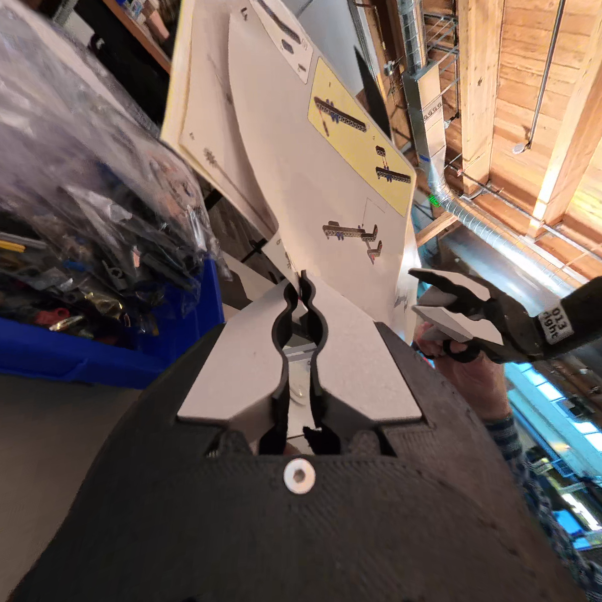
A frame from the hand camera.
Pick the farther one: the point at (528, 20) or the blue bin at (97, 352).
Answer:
point at (528, 20)
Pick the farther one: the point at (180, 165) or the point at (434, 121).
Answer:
point at (434, 121)
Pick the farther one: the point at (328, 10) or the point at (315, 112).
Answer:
point at (328, 10)
